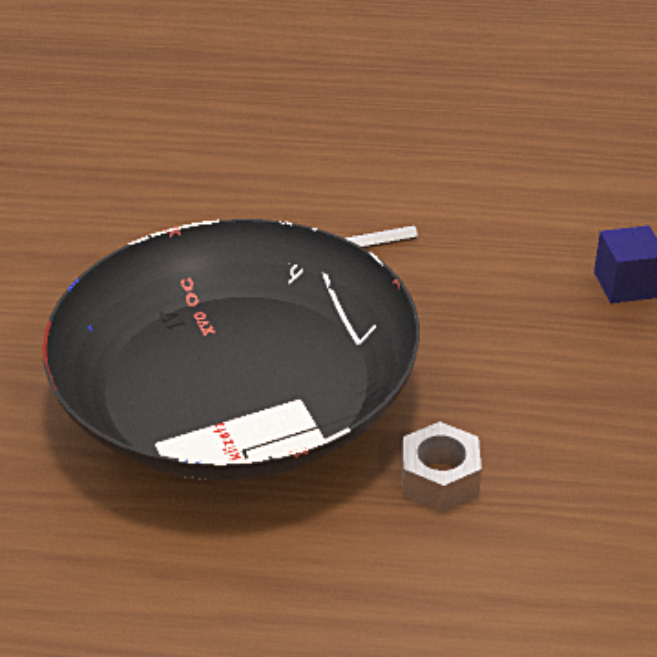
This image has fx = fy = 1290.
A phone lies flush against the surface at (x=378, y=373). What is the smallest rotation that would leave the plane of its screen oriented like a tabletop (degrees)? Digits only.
43
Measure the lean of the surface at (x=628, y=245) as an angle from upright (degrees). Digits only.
90
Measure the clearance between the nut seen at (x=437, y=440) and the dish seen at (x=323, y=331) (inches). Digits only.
0.4
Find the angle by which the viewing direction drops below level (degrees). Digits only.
40
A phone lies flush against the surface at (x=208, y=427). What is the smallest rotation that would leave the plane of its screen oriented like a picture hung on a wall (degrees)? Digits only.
90
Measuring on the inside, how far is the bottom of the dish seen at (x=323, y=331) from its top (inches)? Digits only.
1.0
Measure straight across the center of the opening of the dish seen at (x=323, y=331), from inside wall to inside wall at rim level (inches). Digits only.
5.1
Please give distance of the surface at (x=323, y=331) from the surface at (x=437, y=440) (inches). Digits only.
3.0
